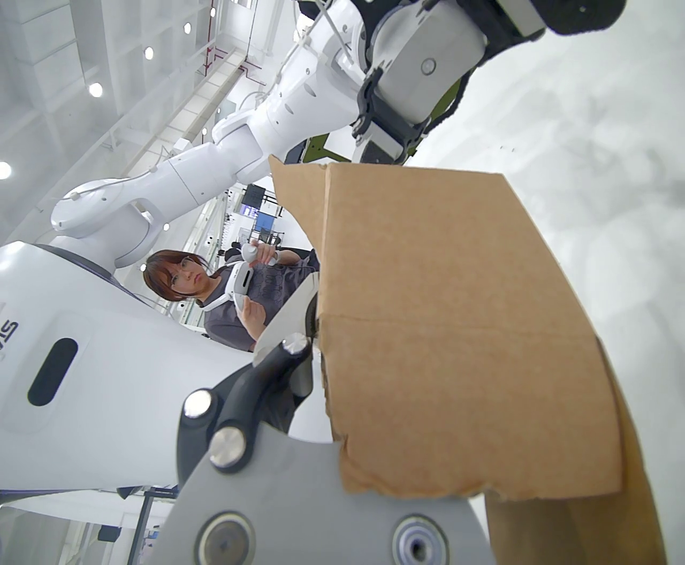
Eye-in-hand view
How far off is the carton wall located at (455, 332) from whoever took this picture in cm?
6.2 cm

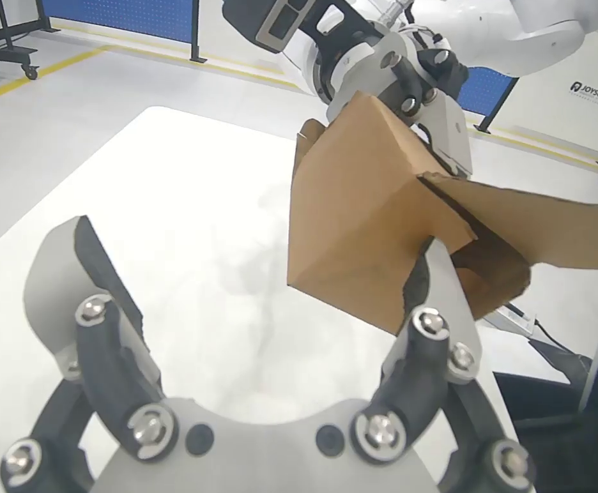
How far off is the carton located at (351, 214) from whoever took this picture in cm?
12.9 cm

